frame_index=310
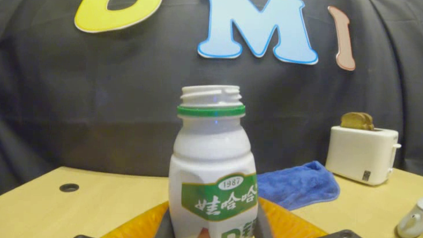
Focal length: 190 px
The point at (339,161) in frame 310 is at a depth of 46.3 centimetres.
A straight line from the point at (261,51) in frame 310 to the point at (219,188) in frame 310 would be 50.5 centimetres long.
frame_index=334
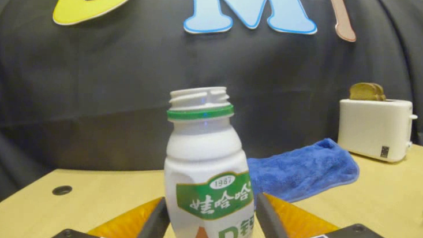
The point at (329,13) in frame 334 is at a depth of 44.1 centimetres.
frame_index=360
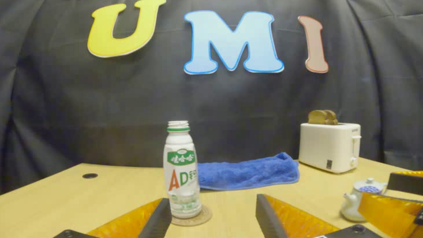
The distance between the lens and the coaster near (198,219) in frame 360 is 30.7 centimetres.
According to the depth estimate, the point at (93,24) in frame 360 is 59.3 centimetres from the camera.
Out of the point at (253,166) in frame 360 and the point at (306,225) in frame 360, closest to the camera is the point at (306,225) in frame 360.
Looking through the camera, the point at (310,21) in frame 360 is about 68.1 centimetres away.
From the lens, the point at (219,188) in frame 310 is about 8.5 centimetres away.
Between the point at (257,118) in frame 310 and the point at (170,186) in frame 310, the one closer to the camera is the point at (170,186) in frame 310.
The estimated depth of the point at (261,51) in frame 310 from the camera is 49.1 centimetres.
